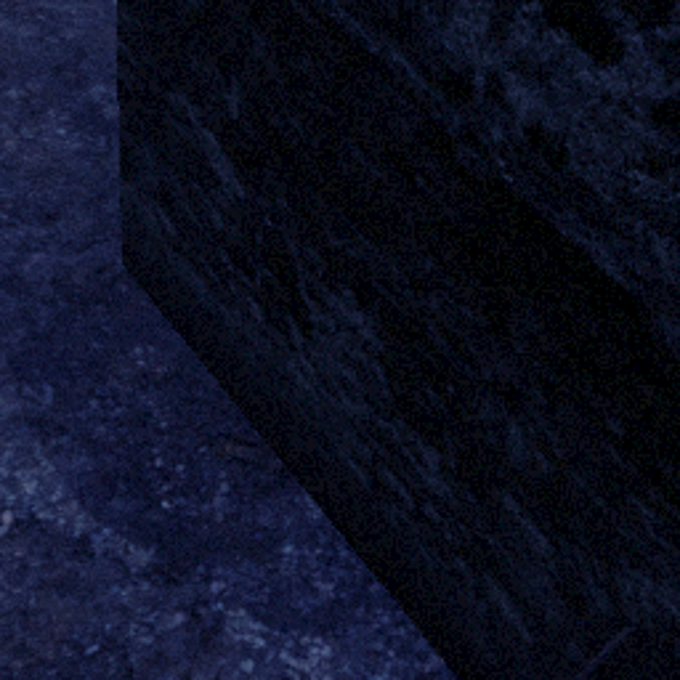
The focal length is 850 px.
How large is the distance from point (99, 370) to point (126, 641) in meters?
1.54

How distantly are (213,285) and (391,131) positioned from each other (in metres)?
1.85

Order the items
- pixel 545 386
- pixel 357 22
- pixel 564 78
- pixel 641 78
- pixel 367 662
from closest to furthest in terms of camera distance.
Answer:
pixel 641 78
pixel 564 78
pixel 545 386
pixel 357 22
pixel 367 662

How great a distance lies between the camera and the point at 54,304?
17.0 ft

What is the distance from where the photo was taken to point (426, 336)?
3133 mm

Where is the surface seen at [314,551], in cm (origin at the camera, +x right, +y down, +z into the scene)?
(-9, 106, 432)

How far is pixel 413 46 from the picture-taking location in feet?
8.72

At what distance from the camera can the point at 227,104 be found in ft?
12.3

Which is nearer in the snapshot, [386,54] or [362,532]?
[386,54]

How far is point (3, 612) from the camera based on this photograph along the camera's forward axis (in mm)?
3943

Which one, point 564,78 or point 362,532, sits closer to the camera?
point 564,78

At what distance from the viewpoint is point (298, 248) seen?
3.67 metres

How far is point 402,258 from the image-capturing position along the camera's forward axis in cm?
309

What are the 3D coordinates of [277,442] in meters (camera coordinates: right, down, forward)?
(-0.28, 0.55, 4.61)

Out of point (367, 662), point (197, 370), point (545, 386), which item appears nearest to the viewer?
point (545, 386)

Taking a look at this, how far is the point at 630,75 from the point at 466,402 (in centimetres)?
140

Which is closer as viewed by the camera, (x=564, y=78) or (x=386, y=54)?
(x=564, y=78)

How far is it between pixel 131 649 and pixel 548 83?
296 centimetres

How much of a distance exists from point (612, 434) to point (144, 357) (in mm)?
3127

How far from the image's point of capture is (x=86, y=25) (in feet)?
23.4

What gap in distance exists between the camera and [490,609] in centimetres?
346

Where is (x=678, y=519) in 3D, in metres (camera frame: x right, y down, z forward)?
(1.02, 0.54, 2.37)

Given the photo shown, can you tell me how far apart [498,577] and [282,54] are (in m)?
2.14
